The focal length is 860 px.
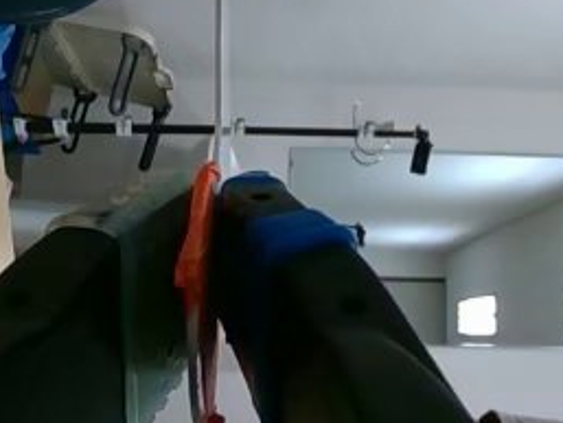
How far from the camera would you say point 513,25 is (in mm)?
2058

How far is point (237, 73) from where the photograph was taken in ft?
8.09

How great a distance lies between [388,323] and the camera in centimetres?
8.8

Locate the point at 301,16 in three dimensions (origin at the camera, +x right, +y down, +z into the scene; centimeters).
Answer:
(4.8, -47.4, 206.9)

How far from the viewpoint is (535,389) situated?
2386 mm

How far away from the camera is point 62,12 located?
21.87 inches

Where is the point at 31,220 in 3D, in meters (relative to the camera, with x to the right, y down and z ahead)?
(-0.653, 0.022, 2.256)

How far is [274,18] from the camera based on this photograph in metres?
2.09

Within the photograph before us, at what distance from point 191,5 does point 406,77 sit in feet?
2.33

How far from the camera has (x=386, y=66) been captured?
235.8 centimetres

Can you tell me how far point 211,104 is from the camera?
97.69 inches

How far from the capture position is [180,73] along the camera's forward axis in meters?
2.45

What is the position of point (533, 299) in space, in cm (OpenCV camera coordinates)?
(76.3, 26.4, 259.9)
